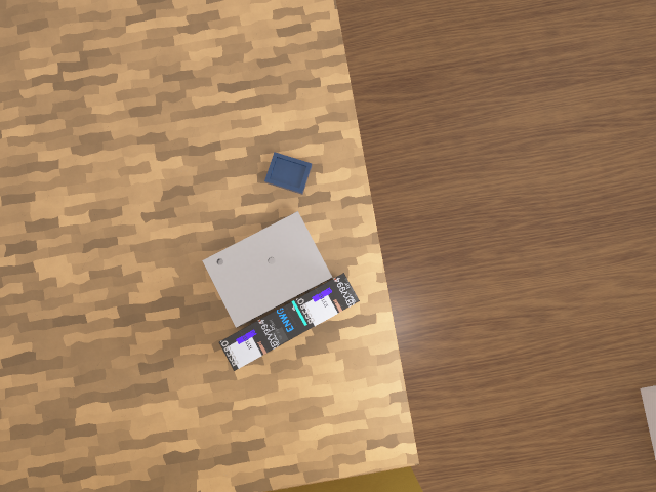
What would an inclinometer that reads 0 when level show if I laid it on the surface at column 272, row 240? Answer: 0 deg
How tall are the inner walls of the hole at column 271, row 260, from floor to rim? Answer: 1.1 centimetres
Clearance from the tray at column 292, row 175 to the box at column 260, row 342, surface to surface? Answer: 18.4 centimetres
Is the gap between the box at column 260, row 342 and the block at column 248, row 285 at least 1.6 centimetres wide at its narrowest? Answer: no
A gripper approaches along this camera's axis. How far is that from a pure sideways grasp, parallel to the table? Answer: 84 deg
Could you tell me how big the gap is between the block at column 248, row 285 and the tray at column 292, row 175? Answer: 3.9 centimetres
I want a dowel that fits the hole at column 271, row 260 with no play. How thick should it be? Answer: 1.4 centimetres
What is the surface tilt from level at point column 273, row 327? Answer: 0 deg
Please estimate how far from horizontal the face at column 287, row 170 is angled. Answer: 0 deg
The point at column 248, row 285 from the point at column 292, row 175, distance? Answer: 23.6 centimetres
